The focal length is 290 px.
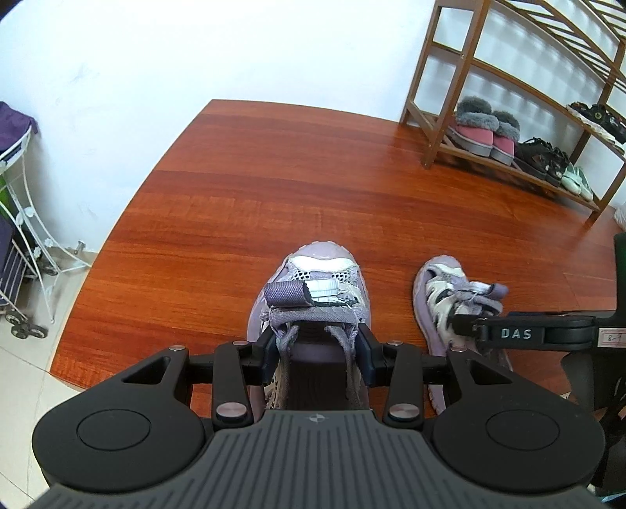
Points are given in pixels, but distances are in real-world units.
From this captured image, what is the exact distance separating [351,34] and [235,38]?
0.273m

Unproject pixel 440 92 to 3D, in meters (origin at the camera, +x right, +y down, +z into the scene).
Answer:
(0.315, -0.429, 0.632)

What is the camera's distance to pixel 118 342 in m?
0.226

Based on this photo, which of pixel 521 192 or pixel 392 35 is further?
pixel 521 192

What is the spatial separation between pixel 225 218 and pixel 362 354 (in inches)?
11.74

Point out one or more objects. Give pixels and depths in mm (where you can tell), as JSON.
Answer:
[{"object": "white wire cart", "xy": [24, 219]}, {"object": "wooden shoe rack", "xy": [430, 129], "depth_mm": 523}]

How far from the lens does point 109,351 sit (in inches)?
8.57

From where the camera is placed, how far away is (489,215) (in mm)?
488

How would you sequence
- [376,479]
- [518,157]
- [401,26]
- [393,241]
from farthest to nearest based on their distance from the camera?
[518,157], [401,26], [393,241], [376,479]

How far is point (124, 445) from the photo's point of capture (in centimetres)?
4.2

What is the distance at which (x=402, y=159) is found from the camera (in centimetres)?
55.5

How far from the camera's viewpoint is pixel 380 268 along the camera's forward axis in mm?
351

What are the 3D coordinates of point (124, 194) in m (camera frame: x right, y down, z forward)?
(-0.680, -0.221, 0.844)

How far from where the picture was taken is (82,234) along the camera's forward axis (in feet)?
3.180

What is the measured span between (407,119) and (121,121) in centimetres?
81.2

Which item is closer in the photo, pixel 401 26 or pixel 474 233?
pixel 474 233

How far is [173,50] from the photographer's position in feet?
1.739

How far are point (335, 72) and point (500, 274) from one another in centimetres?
57.9
